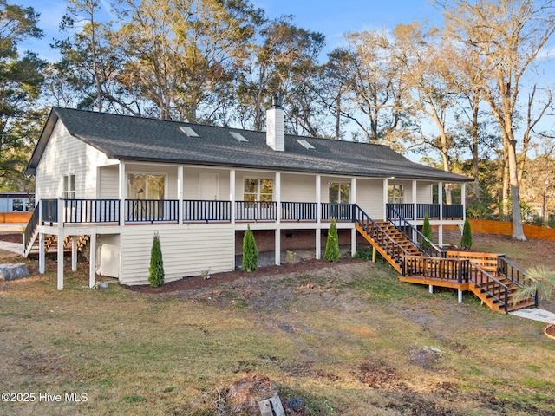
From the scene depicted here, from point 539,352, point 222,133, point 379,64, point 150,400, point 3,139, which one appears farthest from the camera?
point 379,64

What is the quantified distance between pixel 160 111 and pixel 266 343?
29.6 meters

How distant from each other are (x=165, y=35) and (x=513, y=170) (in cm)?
2727

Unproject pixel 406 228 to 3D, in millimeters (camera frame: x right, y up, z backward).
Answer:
(6682, -1057, -21391)

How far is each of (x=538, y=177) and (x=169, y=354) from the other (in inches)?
1565

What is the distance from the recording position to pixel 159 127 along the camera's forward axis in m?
17.9

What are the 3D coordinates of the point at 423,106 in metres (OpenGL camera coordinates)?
(12.11, 8.44, -34.16)

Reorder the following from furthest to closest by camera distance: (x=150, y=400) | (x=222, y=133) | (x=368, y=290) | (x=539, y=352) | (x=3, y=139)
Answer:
(x=3, y=139)
(x=222, y=133)
(x=368, y=290)
(x=539, y=352)
(x=150, y=400)

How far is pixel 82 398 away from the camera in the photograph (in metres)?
5.43

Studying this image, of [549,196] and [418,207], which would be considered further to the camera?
[549,196]

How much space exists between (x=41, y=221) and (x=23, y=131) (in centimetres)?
2297

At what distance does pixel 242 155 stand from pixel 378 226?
6520 mm

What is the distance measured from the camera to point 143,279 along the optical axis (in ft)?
43.9

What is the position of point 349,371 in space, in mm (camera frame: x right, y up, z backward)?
(1259, -2876, -7254)

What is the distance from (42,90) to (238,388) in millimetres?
36453

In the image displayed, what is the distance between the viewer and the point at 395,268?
16.1 meters

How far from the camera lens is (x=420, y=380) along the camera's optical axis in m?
6.98

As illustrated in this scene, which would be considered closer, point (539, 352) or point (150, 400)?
point (150, 400)

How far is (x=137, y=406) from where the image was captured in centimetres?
527

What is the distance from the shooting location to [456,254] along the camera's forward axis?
15.8 m

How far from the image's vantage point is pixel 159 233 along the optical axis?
13664 millimetres

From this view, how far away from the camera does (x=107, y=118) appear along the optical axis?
17094mm

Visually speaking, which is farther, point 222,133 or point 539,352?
point 222,133
